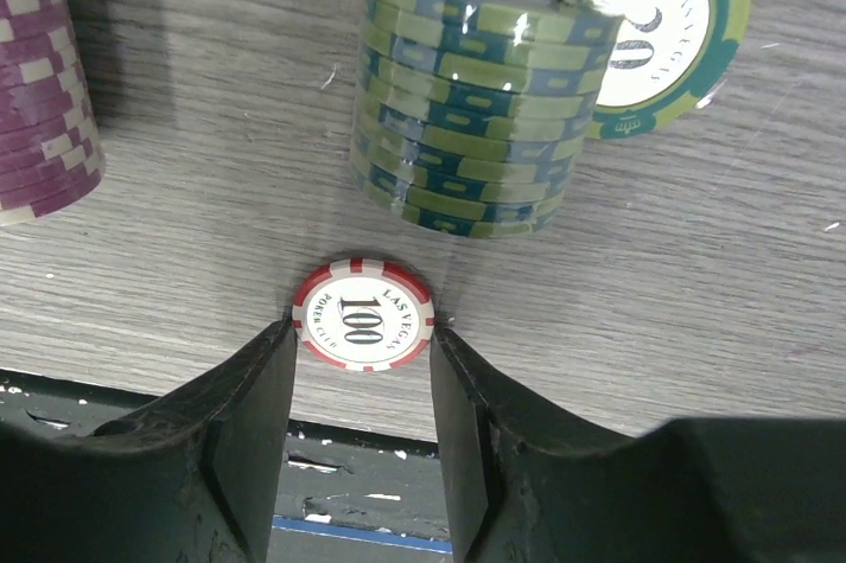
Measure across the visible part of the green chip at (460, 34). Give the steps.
True size ≈ 3.4 cm
Edge pixels: (367, 18), (605, 60)
Size in pixels = sqrt((605 - 367)^2 + (60 - 18)^2) = 242 px
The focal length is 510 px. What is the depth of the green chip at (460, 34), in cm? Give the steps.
Distance = focal length * true size / size in pixels = 510 * 3.4 / 242 = 7.2 cm
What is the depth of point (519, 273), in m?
0.135
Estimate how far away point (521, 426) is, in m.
0.077
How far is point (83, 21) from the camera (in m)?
0.104
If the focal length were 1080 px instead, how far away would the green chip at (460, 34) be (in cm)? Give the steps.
Distance = focal length * true size / size in pixels = 1080 * 3.4 / 242 = 15.2 cm
